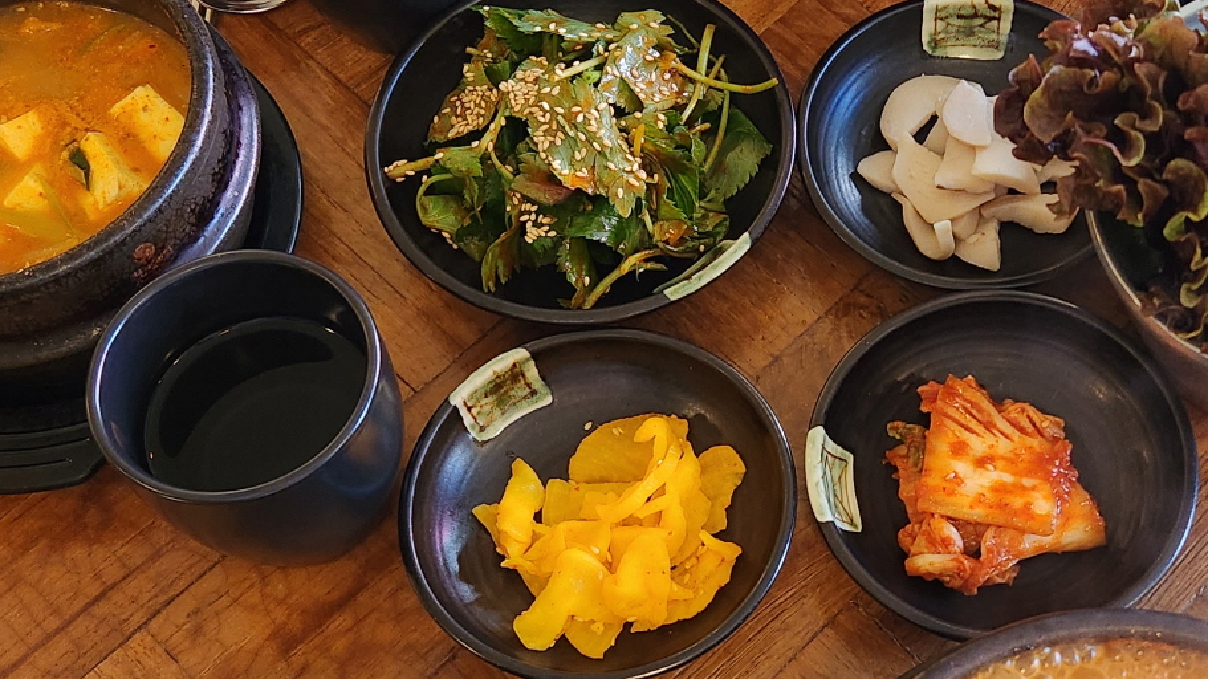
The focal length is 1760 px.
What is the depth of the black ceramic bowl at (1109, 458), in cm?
50.6
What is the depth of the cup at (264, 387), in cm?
48.4
